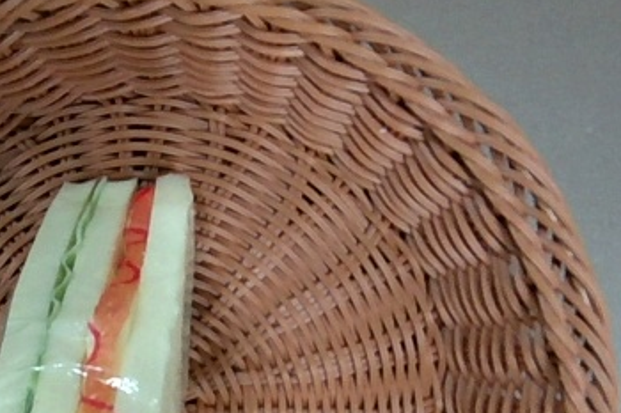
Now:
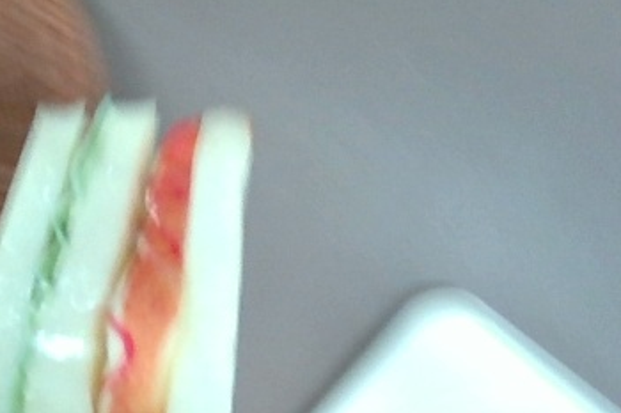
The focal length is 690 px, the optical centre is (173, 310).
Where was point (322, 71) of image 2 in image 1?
out of view
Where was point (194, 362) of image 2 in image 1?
moved
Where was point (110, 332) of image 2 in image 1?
moved
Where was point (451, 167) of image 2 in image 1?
out of view
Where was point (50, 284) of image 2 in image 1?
moved
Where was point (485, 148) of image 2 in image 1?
out of view
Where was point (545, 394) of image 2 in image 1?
out of view
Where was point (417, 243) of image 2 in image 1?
out of view
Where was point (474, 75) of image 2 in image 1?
out of view
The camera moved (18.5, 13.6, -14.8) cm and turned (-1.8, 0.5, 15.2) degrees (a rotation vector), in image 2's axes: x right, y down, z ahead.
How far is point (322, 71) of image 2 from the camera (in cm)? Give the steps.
Match in image 1: out of view, so can't triangulate
Estimated depth ≈ 39.4 cm
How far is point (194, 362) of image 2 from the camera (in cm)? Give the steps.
Match in image 1: it moved, so can't triangulate
Estimated depth ≈ 11.0 cm
